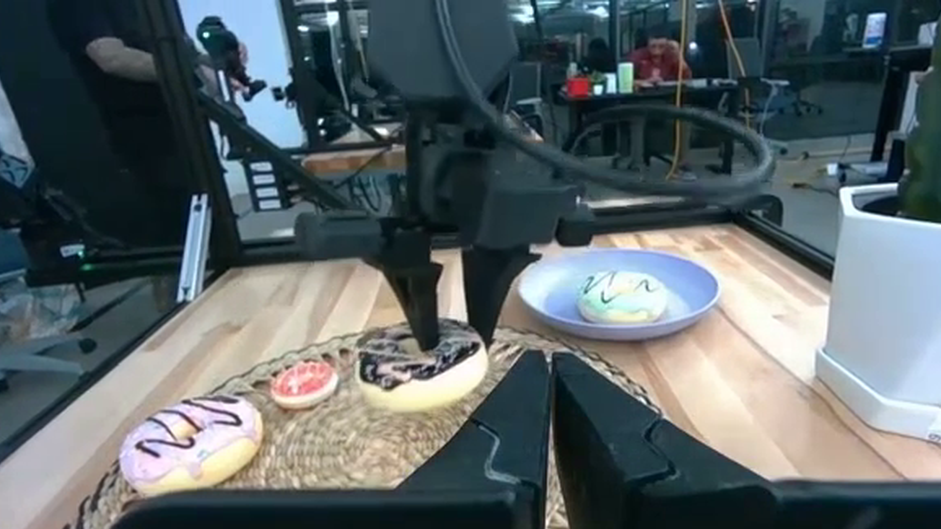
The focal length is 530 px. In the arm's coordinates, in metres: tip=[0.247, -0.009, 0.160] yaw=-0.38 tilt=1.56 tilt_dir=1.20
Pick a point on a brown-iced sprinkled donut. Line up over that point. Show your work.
Brown-iced sprinkled donut: at (409, 381)
Where the gripper would land: below the image
Error right in the image: about -0.076 m
Error up in the image: about 0.163 m
Image right, in the arm's axes = (cos(yaw), sin(yaw)) = (cos(-0.38), sin(-0.38)) = (0.929, -0.371)
Image up, in the arm's axes = (-sin(yaw), cos(yaw)) = (0.371, 0.929)
Move = error right * image right + error up * image up = -0.076 * (0.929, -0.371) + 0.163 * (0.371, 0.929) = (-0.010, 0.180) m
Target = tip + move = (0.247, -0.009) + (-0.010, 0.180) = (0.237, 0.171) m
Length of the move = sqrt((-0.010)^2 + 0.180^2) = 0.180 m
Lined up before the move (within 0.02 m)? 0.180 >= 0.02, so no
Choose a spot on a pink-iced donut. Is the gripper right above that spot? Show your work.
Pink-iced donut: at (196, 440)
Where the gripper would land: below the image
Error right in the image: about -0.221 m
Error up in the image: about 0.176 m
Image right, in the arm's axes = (cos(yaw), sin(yaw)) = (cos(-0.38), sin(-0.38)) = (0.929, -0.371)
Image up, in the arm's axes = (-sin(yaw), cos(yaw)) = (0.371, 0.929)
Move = error right * image right + error up * image up = -0.221 * (0.929, -0.371) + 0.176 * (0.371, 0.929) = (-0.140, 0.245) m
Target = tip + move = (0.247, -0.009) + (-0.140, 0.245) = (0.107, 0.236) m
Length of the move = sqrt((-0.140)^2 + 0.245^2) = 0.282 m
Lined up (within 0.02 m)? 0.282 >= 0.02, so no
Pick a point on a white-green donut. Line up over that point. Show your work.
White-green donut: at (624, 298)
Where the gripper would land: below the image
Error right in the image: about 0.080 m
Error up in the image: about 0.351 m
Image right, in the arm's axes = (cos(yaw), sin(yaw)) = (cos(-0.38), sin(-0.38)) = (0.929, -0.371)
Image up, in the arm's axes = (-sin(yaw), cos(yaw)) = (0.371, 0.929)
Move = error right * image right + error up * image up = 0.080 * (0.929, -0.371) + 0.351 * (0.371, 0.929) = (0.205, 0.296) m
Target = tip + move = (0.247, -0.009) + (0.205, 0.296) = (0.452, 0.287) m
Length of the move = sqrt(0.205^2 + 0.296^2) = 0.360 m
Lined up before the move (within 0.02 m)? 0.360 >= 0.02, so no
